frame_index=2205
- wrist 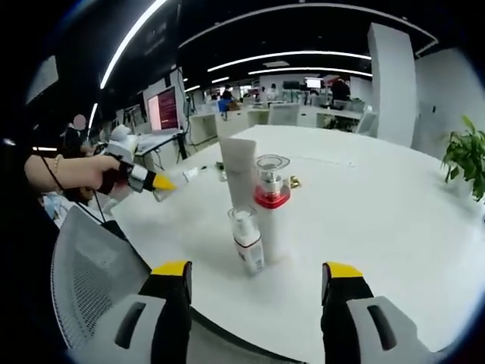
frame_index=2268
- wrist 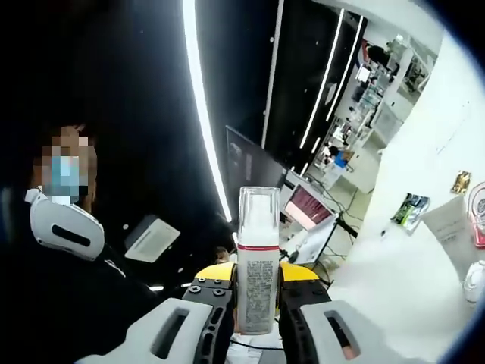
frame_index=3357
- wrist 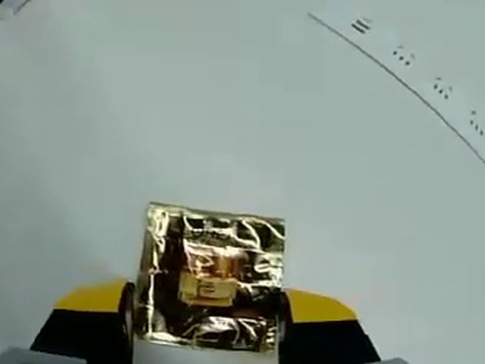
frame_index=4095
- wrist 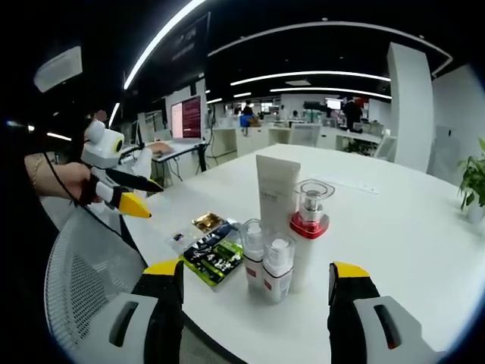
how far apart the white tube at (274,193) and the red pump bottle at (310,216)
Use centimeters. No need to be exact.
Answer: Estimated: 5 cm.
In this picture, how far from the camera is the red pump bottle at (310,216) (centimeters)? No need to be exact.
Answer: It's about 15 cm away.
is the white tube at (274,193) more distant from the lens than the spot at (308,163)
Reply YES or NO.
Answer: NO
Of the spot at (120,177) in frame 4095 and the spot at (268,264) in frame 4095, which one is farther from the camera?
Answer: The more distant is the spot at (120,177) in frame 4095.
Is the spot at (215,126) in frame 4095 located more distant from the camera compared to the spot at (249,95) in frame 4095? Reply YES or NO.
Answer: NO
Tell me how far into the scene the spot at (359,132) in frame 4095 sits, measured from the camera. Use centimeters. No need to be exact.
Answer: Estimated at 244 cm.
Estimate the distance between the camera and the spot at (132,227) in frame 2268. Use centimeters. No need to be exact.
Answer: About 217 cm.
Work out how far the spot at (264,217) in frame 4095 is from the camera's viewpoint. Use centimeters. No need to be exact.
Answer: Looks like 21 cm.
